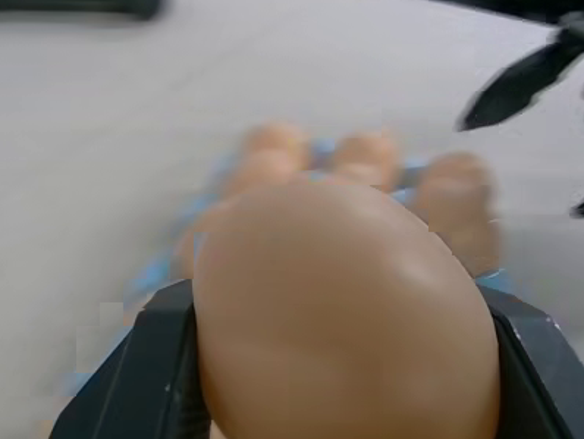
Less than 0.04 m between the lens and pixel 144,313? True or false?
false
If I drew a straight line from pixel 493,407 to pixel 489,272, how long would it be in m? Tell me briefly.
About 0.204 m apart.
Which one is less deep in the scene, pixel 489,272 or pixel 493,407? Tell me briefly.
Pixel 493,407 is nearer.
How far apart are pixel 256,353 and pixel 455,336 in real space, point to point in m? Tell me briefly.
That's roughly 0.025 m.
